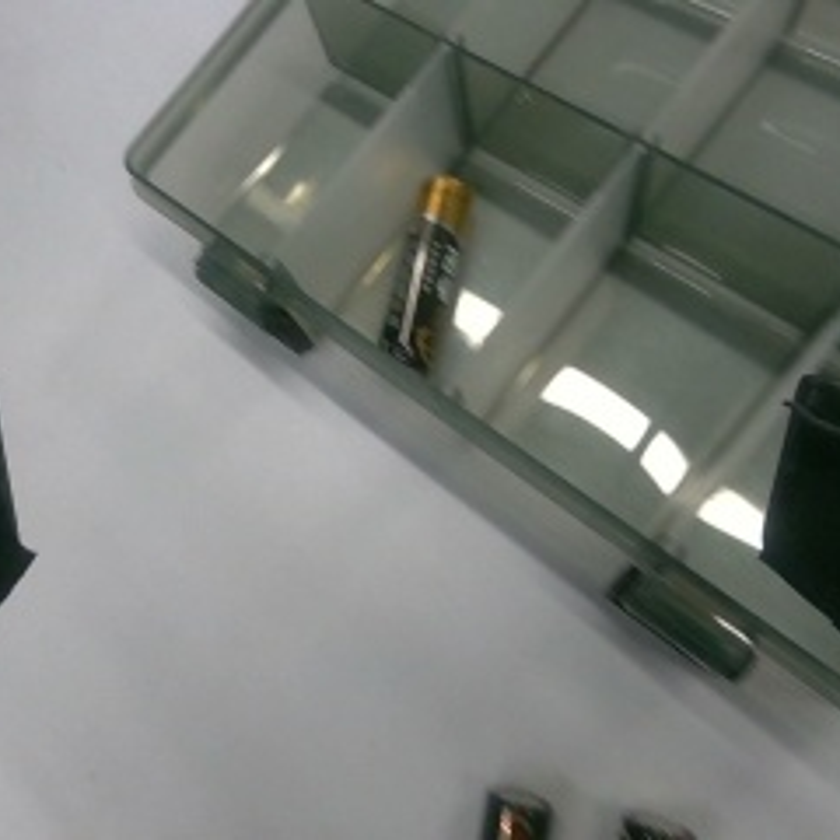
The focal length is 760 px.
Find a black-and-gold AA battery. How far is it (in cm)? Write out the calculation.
Pixel: (421, 299)
Opposite edges: (402, 265), (456, 279)
Span in the image = √((456 − 402)² + (279 − 265)²) = 56 px
Actual span ≈ 1.4 cm
Depth = focal length × actual span ÷ span in the image = 760 × 1.4 ÷ 56 = 19.0 cm
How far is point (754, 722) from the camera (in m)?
0.154
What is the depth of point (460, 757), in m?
0.166
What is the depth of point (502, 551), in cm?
17.2
